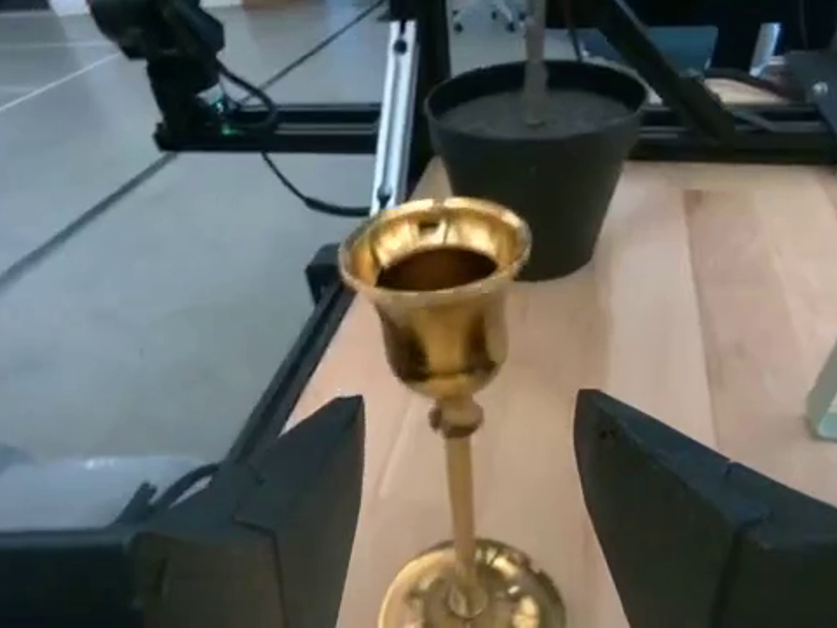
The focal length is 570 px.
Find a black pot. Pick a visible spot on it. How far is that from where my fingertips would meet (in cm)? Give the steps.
Where the fingertips would meet: pixel (475, 413), depth ~ 10.9 cm
Black pot: pixel (539, 157), depth ~ 27.0 cm
Ahead = object depth - fingertip depth = 27.0 - 10.9 = 16.1 cm
Right of the fingertips ~ 4.7 cm
Down from the fingertips ~ -9.5 cm
Total distance = sqrt(ahead**2 + right**2 + down**2) = sqrt(16.1**2 + 4.7**2 + (-9.5)**2) = 19.3 cm
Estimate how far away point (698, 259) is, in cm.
34.2
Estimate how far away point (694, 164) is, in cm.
42.9
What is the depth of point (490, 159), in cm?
27.9
